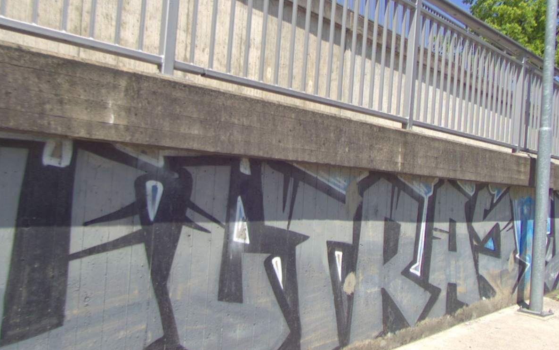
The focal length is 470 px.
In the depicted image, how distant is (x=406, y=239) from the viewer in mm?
4138

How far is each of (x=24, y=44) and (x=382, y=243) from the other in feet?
9.46

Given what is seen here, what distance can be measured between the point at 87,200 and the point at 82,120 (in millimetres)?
375

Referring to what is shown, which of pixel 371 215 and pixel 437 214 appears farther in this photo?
pixel 437 214

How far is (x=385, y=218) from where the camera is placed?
3.88m

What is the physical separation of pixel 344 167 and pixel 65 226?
6.87 feet

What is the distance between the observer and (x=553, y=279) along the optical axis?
21.5 feet

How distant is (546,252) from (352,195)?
424 cm

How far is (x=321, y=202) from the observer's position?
3.35m

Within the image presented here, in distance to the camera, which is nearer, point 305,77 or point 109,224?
point 109,224

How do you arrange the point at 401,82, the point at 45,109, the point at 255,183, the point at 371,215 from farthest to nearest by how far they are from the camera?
the point at 401,82 > the point at 371,215 > the point at 255,183 > the point at 45,109

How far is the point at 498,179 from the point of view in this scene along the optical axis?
16.8ft

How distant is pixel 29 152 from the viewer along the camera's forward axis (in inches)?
79.6

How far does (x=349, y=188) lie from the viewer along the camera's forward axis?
3563 millimetres

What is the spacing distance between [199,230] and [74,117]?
0.93 meters

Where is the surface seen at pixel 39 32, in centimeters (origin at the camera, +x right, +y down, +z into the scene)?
(-110, -63, 211)

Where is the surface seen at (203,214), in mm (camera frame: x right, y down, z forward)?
(-442, 222, 2682)

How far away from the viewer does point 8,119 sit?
6.18 feet

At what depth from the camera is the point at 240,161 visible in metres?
2.83

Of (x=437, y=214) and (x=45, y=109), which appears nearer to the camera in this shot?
(x=45, y=109)

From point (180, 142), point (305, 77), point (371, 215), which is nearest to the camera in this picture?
point (180, 142)

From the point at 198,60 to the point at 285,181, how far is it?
952 mm

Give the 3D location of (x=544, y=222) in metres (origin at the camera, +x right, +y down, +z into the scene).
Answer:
(3.47, 0.61, 6.33)
